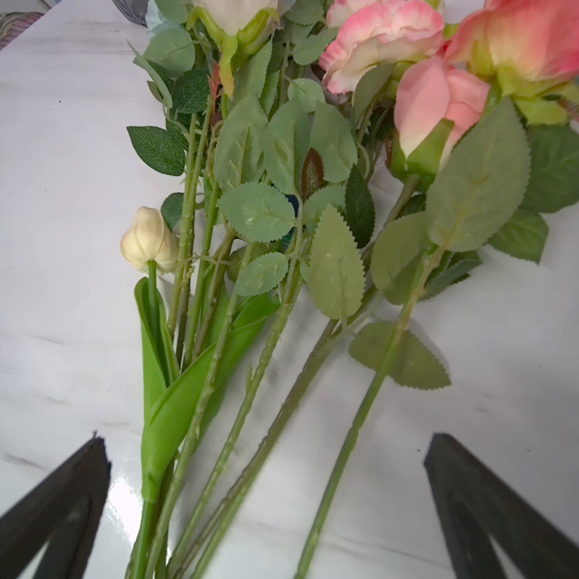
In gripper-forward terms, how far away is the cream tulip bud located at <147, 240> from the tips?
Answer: 13.1cm
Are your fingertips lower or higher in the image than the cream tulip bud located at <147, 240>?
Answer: Lower
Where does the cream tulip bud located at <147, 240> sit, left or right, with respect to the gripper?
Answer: Left
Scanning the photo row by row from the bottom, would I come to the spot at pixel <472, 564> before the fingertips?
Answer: Yes
